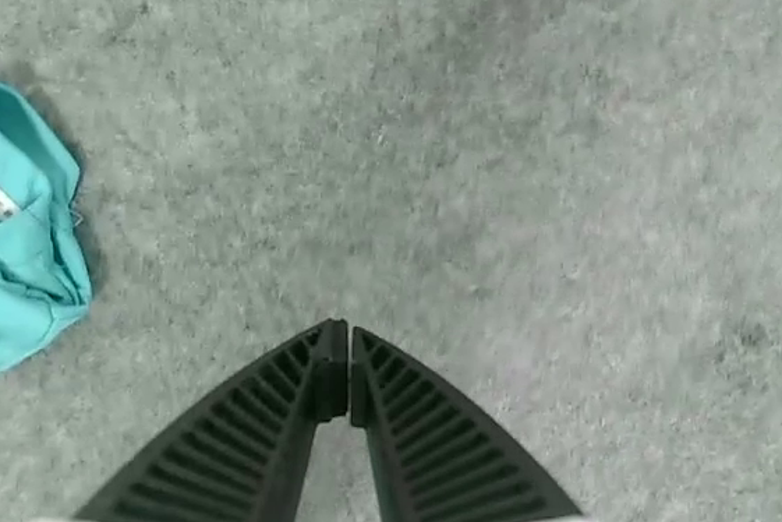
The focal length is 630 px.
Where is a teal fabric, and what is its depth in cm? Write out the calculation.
Position in the image: (11, 282)
Edge pixels: (12, 90), (12, 366)
Apparent size = 366 - 90 = 276 px
Actual size ≈ 10.9 cm
Depth = focal length * actual size / apparent size = 630 * 10.9 / 276 = 24.9 cm
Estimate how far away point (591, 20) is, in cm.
28.6
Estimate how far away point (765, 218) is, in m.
0.301
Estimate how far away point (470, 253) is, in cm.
28.7
